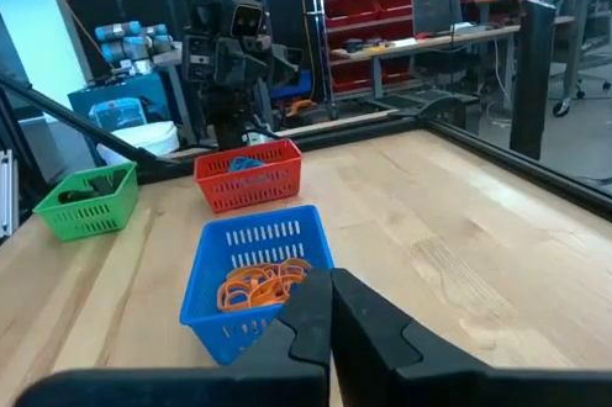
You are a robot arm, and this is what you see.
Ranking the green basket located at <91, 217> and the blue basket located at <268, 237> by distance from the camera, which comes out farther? It's the green basket.
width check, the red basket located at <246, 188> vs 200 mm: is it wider Nope.
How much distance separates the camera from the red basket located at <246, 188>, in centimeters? Its depth is about 55.0 cm.
